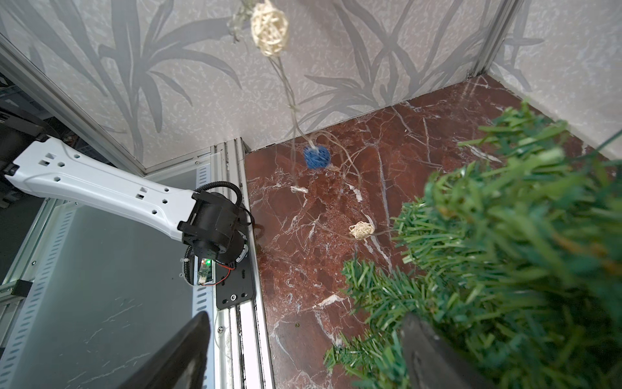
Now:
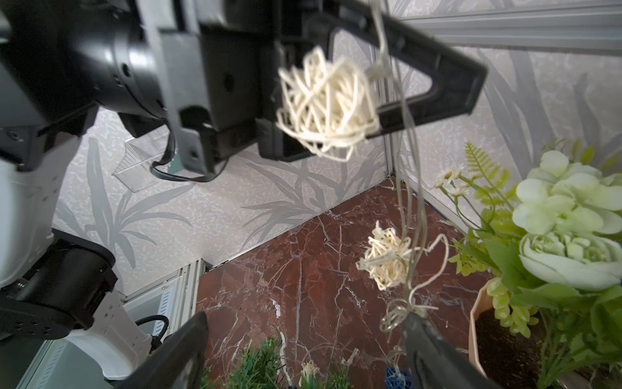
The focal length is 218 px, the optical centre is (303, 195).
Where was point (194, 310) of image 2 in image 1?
[245, 189]
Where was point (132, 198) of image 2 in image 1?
[172, 15]
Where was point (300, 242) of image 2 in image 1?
[373, 131]
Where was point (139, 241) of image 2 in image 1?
[172, 93]
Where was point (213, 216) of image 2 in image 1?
[269, 79]
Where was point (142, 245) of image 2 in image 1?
[174, 100]
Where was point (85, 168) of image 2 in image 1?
out of view
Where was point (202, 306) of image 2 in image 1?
[256, 184]
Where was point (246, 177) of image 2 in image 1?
[326, 28]
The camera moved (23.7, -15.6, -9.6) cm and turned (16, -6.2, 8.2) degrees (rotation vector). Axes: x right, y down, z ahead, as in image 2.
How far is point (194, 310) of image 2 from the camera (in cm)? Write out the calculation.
Same point in image 1: (245, 189)
Lens distortion: small, but non-square pixels can throw off triangulation
Depth by eye ≈ 61.9 cm
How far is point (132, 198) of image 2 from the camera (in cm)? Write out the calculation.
Same point in image 1: (172, 15)
Lens distortion: small, but non-square pixels can throw off triangulation
Depth by eye ≈ 59.1 cm
